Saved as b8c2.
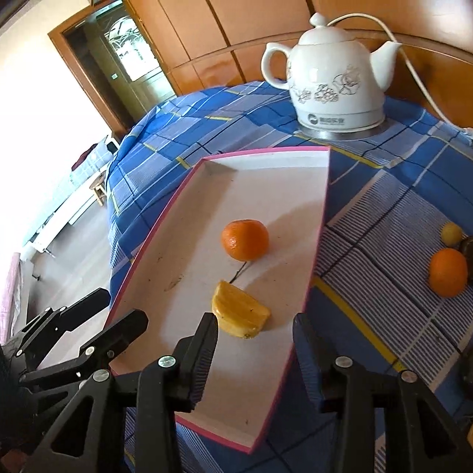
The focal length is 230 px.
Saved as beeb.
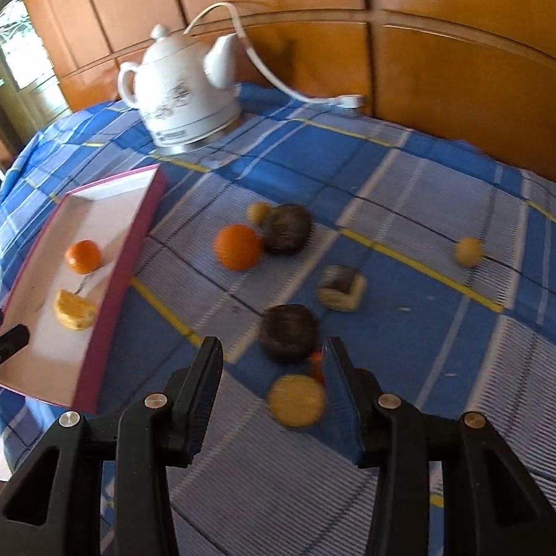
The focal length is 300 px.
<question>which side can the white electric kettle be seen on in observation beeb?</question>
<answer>left</answer>
